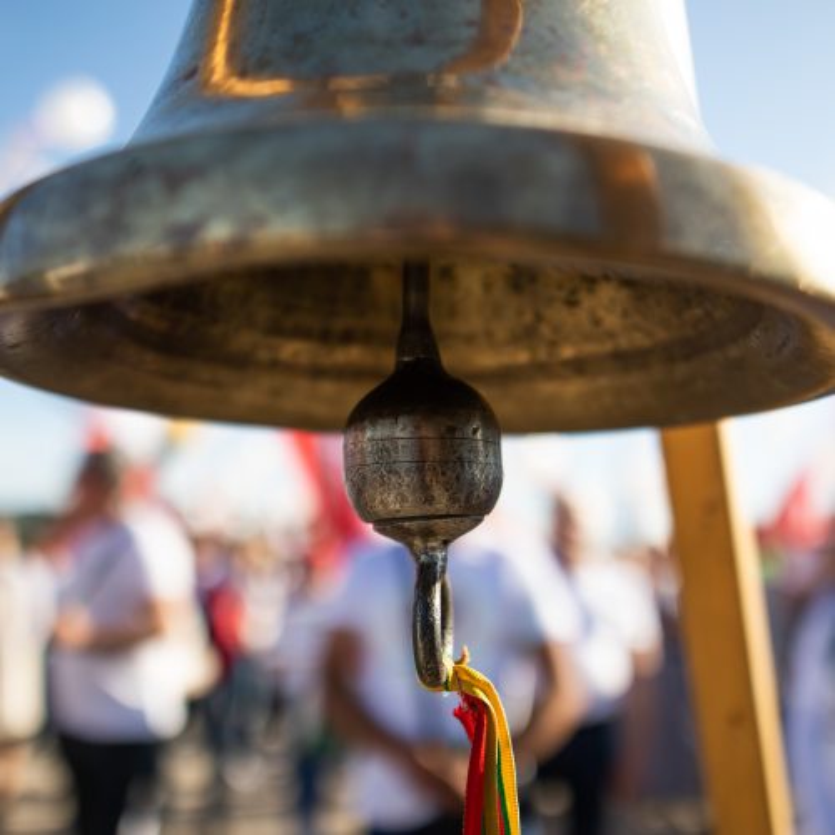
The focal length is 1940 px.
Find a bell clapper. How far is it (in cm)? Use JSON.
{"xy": [425, 470], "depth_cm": 86.0}
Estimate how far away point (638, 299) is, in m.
1.005
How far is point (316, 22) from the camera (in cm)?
79.7
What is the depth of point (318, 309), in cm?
105.3
